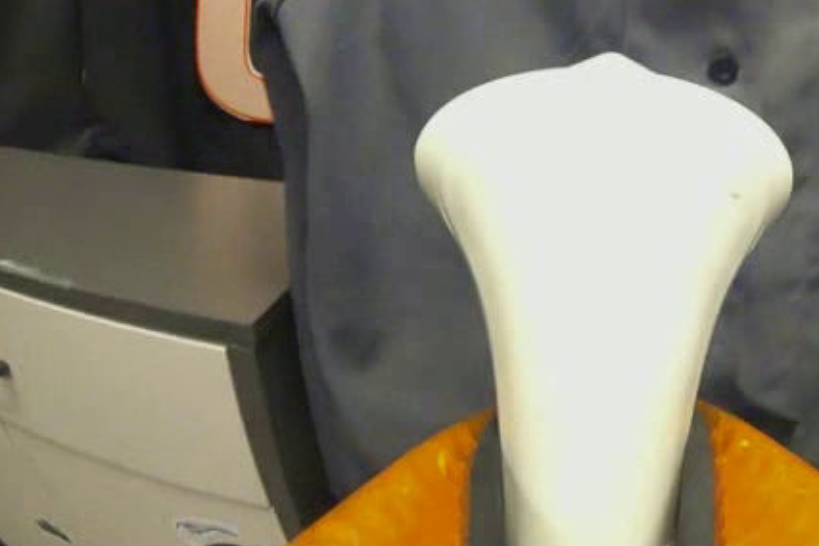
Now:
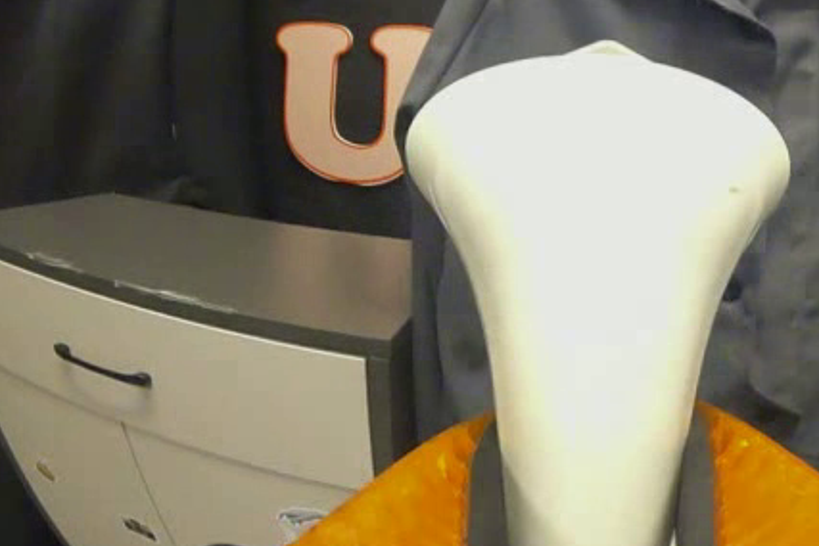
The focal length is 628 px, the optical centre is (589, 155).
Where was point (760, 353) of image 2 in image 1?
[750, 336]
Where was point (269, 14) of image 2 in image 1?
out of view
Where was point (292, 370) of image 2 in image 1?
[146, 359]
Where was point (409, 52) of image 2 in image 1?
out of view
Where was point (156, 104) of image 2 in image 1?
[64, 49]
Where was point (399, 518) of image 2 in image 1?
on the gripper
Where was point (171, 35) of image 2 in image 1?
out of view
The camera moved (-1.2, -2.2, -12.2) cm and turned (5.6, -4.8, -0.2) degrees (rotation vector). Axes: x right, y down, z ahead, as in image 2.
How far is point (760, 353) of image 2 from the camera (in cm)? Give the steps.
In image 1: (750, 336)
Lens distortion: too large to triangulate
Estimated depth ≈ 42.3 cm
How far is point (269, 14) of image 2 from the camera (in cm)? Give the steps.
In image 1: out of view, so can't triangulate
Estimated depth ≈ 110.6 cm
